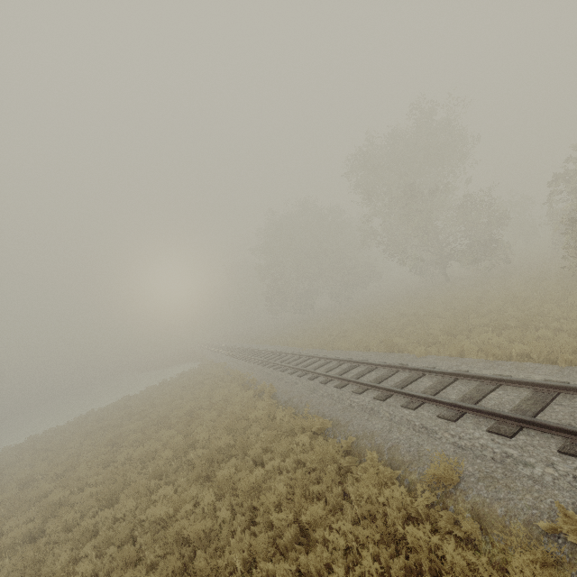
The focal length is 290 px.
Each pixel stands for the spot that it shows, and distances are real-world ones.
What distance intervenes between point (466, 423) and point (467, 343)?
5.35 m

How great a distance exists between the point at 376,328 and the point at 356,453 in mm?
14288

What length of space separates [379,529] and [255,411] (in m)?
7.79

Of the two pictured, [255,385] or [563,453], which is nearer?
[563,453]

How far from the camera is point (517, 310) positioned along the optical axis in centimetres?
1390

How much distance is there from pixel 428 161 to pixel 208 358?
33202 millimetres

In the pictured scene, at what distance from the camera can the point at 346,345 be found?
721 inches

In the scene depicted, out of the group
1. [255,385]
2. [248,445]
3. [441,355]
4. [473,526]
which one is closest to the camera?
[473,526]

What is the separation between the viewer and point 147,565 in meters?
6.42

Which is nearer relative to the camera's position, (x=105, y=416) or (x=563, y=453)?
(x=563, y=453)

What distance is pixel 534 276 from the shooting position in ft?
64.3

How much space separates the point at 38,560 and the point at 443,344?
618 inches

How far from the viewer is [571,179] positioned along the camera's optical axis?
1855 centimetres

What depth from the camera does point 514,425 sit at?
5.91 metres

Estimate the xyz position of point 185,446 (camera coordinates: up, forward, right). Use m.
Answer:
(-6.53, 11.91, -4.26)

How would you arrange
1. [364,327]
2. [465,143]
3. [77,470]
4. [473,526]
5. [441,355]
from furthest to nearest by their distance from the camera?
[465,143] → [364,327] → [77,470] → [441,355] → [473,526]

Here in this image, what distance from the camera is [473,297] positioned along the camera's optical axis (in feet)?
65.5

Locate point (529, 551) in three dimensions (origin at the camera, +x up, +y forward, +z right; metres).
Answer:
(-3.55, 3.90, 3.26)

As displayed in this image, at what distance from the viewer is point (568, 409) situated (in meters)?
5.89

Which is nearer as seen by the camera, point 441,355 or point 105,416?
point 441,355

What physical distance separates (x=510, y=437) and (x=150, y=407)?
22085mm
